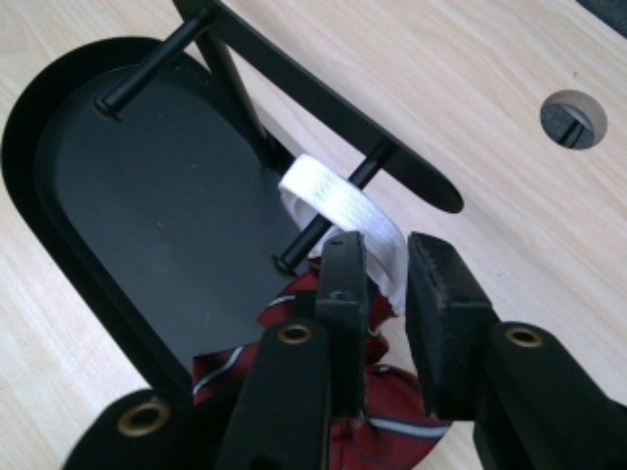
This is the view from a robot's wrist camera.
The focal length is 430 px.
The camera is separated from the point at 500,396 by 6.2 cm.
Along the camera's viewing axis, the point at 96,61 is 32.3 cm out.
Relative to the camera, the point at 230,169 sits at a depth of 30.7 cm.
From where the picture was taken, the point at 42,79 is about 30.8 cm away.
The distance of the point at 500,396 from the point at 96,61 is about 35.6 cm.
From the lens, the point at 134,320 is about 28.8 cm away.
